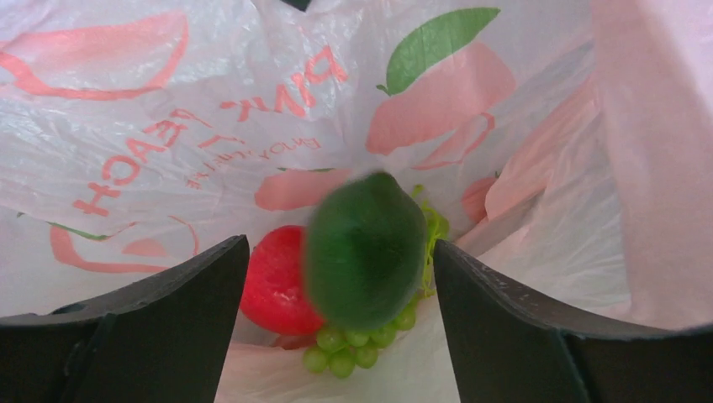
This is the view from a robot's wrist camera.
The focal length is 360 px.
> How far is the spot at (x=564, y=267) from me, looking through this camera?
27.9 cm
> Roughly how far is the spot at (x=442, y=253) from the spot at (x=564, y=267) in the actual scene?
19.3 cm
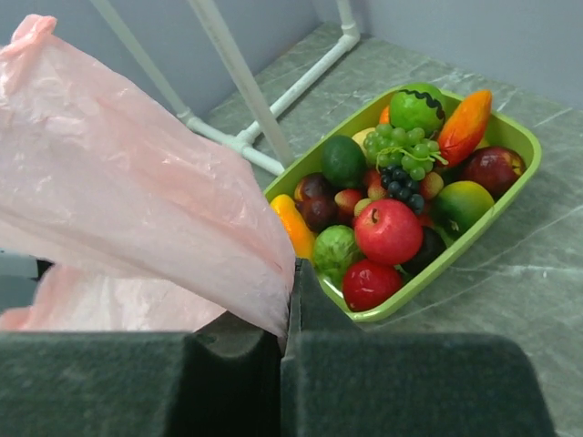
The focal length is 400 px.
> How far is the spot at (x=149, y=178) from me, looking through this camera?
10.3 cm
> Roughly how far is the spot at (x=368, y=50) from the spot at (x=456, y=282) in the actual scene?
57.2 cm
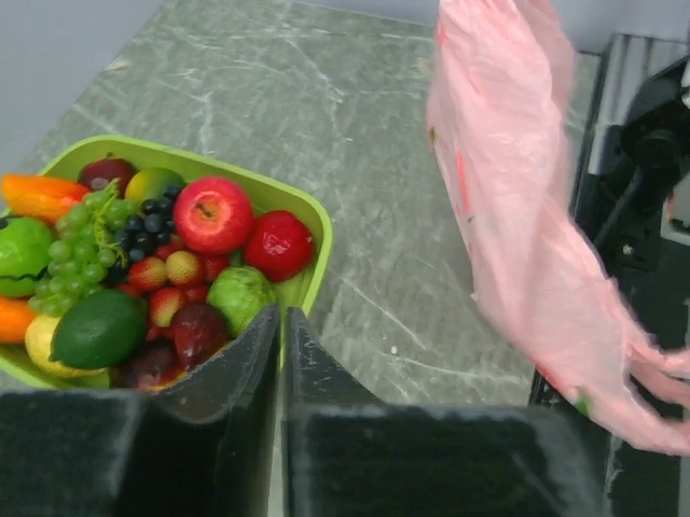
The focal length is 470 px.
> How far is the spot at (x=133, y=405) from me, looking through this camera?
3.8 cm
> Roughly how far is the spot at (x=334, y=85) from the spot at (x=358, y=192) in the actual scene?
19.5 cm
